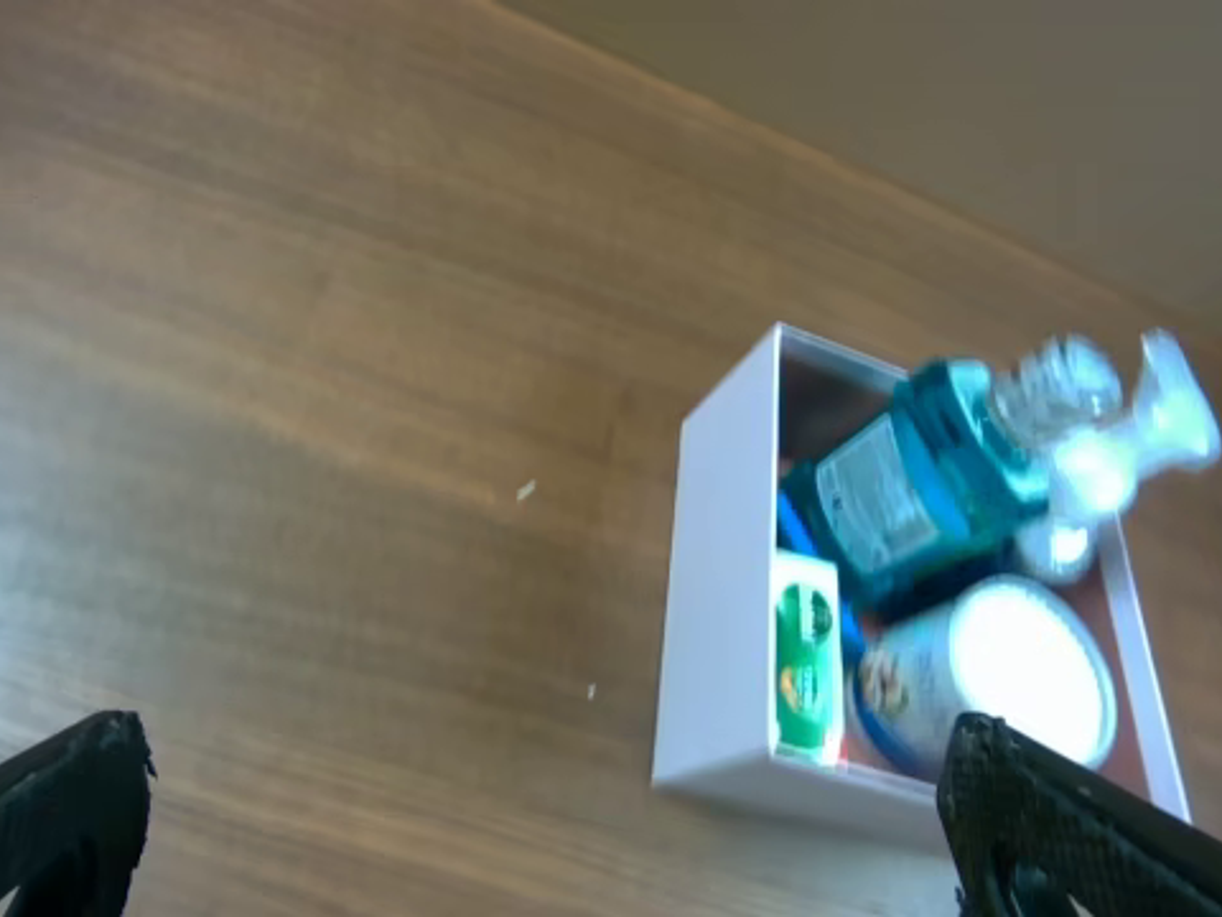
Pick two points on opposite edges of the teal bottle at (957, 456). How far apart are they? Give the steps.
Physical size ≈ 7.6 cm
Edge pixels: (899, 383), (1015, 528)
Size in pixels = sqrt((1015 - 899)^2 + (528 - 383)^2) = 186 px
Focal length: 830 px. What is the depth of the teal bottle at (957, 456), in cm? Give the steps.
Distance from the camera = focal length * physical size / size in pixels = 830 * 7.6 / 186 = 33.9 cm
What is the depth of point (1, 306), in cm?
35.2
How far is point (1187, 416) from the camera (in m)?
0.32
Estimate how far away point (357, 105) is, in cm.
47.9
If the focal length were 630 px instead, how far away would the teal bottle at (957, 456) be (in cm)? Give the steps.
Distance from the camera = focal length * physical size / size in pixels = 630 * 7.6 / 186 = 25.7 cm
